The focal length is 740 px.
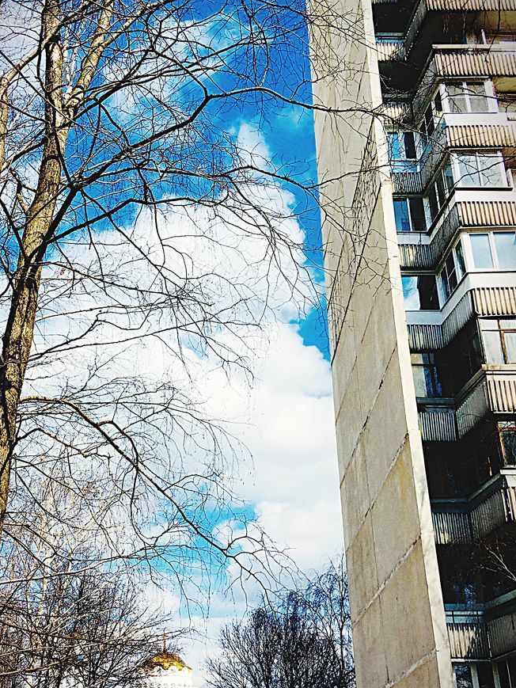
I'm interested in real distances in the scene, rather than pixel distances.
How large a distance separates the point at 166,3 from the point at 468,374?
15938 millimetres

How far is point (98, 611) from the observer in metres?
6.84

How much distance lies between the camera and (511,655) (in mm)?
16043

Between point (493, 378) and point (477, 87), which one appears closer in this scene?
point (493, 378)

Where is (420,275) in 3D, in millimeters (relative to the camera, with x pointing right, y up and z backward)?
(4522, 1914, -20908)

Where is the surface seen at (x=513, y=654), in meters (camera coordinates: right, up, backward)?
(5.45, -6.65, -15.95)

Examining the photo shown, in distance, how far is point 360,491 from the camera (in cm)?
1417

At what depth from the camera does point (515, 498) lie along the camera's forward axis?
52.9 feet

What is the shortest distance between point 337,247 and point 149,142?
12.9 metres

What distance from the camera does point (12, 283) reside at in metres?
4.03

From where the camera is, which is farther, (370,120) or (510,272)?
(510,272)

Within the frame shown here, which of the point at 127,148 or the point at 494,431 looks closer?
the point at 127,148

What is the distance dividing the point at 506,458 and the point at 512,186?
7291 millimetres

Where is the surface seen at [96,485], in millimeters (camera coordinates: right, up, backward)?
(-1130, -994, -5076)

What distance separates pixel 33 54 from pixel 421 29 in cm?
1955

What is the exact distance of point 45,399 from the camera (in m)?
4.43

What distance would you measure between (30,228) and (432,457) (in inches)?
627

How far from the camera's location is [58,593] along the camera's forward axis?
23.2 feet

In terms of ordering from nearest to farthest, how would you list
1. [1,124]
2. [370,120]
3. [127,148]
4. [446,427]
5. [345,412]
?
[127,148], [1,124], [370,120], [345,412], [446,427]

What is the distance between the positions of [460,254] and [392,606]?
1034 centimetres

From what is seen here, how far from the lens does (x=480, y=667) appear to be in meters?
16.9

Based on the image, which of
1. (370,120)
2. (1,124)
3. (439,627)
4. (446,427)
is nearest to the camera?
(1,124)

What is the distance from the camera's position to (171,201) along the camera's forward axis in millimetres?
3833
